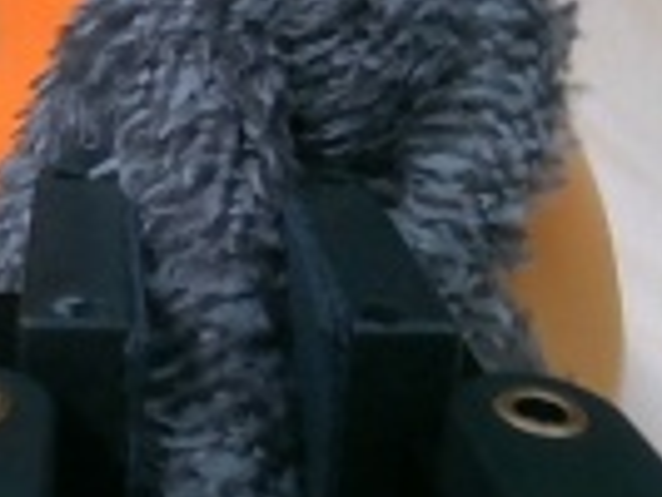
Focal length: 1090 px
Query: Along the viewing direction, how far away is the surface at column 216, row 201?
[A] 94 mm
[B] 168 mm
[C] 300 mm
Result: A
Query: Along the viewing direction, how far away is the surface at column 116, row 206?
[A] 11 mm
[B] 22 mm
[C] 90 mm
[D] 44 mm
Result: C
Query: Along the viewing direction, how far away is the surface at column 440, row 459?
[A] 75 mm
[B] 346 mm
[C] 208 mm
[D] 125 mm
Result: A
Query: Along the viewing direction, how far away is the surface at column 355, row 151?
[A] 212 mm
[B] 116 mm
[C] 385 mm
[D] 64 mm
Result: B
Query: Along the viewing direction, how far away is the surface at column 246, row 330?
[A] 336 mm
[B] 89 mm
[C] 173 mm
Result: B
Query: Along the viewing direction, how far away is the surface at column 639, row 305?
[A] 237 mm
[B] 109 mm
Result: A
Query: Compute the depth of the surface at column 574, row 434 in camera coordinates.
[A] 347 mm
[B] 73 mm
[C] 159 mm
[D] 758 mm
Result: B
